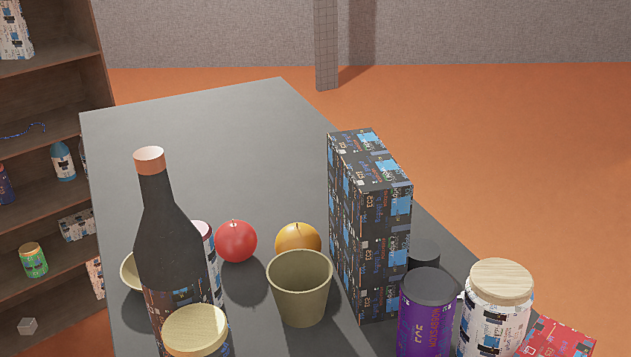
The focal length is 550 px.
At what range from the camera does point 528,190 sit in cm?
262.1

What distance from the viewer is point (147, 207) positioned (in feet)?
1.85

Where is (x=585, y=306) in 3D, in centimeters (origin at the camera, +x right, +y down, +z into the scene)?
(96.9, 45.8, 196.3)

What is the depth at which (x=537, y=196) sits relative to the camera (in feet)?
8.43

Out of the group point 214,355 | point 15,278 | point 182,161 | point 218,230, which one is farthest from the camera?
point 15,278

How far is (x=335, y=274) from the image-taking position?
83.1cm

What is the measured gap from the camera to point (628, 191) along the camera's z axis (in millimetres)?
2584

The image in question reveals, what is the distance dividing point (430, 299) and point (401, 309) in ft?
0.15

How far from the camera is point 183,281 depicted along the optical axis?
0.59 m

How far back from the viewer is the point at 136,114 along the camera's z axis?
1.36 metres

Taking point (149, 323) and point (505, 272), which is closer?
point (505, 272)

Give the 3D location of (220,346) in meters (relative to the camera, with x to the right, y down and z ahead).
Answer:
(-0.098, 0.174, 0.565)

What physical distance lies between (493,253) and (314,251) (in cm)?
165.2

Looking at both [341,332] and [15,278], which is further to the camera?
[15,278]

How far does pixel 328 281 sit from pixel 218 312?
0.568 feet

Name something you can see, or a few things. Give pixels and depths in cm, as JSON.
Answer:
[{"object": "bottle", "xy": [167, 246], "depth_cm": 57.3}, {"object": "can", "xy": [425, 313], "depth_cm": 61.4}, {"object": "cup", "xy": [300, 278], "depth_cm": 78.1}, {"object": "jar", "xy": [495, 309], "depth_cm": 59.5}]

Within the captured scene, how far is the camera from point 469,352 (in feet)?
2.12

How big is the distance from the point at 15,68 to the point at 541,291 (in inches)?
74.89
